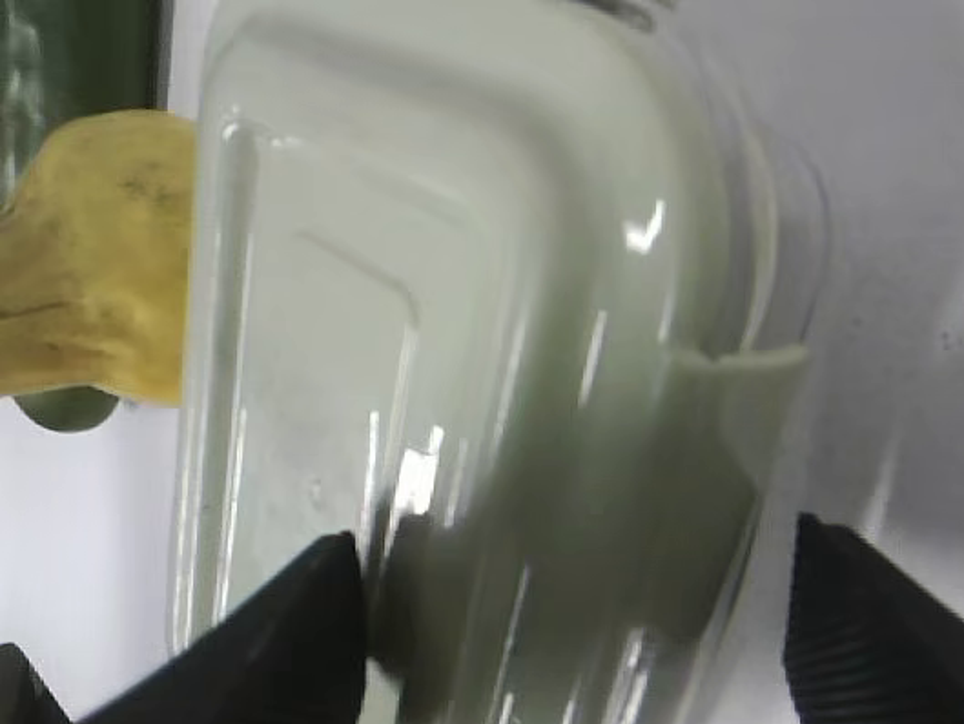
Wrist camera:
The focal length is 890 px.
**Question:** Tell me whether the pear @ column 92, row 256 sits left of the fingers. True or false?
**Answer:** True

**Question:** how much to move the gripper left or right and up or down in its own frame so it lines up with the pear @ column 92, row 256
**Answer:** 9.9 cm to the left and 2.4 cm up

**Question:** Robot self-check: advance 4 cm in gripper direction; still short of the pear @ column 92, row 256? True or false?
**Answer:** True

